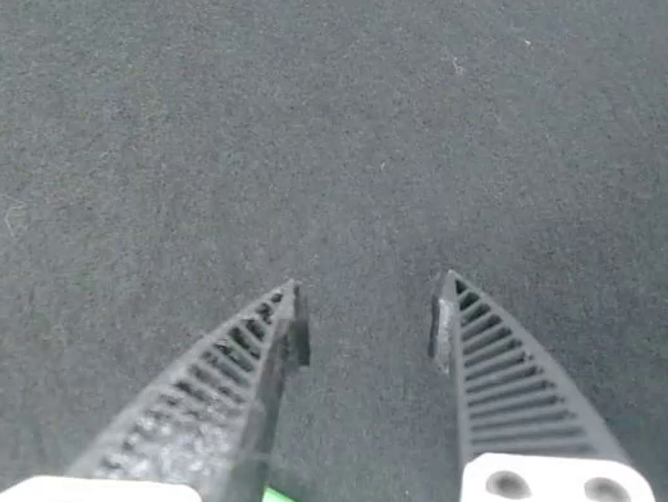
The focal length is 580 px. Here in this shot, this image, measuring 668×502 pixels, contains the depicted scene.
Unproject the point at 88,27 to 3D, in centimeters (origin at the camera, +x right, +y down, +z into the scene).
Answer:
(-9.5, -8.7, 22.7)

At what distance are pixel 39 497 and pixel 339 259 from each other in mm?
120

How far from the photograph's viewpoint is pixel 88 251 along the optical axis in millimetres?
198

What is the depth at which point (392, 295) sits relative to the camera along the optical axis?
0.595ft

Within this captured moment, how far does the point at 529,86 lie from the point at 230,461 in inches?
6.36

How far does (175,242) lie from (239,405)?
0.11 meters

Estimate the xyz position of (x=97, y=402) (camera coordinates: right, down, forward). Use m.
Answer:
(-0.072, 0.046, 0.183)

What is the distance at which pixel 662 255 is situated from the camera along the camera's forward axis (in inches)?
6.86

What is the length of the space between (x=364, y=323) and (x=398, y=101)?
7.8 cm

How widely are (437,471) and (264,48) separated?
0.509ft

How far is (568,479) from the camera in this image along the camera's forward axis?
8.0 centimetres

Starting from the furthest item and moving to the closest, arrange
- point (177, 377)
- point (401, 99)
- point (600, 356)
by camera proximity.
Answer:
point (401, 99), point (600, 356), point (177, 377)

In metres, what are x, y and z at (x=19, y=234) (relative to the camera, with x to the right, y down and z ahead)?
(-0.107, -0.006, 0.203)

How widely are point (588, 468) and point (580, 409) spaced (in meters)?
0.01

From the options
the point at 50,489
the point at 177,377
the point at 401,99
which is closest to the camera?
the point at 50,489

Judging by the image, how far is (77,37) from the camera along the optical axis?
0.23m

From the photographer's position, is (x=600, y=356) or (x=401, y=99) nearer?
(x=600, y=356)

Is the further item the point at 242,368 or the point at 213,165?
the point at 213,165

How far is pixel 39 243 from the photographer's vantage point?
0.20 m

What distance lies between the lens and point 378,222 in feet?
0.62

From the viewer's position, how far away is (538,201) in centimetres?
18.4

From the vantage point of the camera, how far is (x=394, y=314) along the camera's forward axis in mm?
179

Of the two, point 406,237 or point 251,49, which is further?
point 251,49
